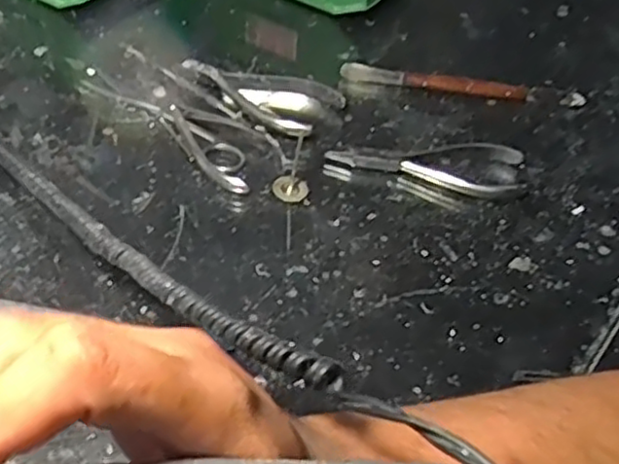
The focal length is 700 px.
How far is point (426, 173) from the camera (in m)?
0.448
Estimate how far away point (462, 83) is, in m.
0.508
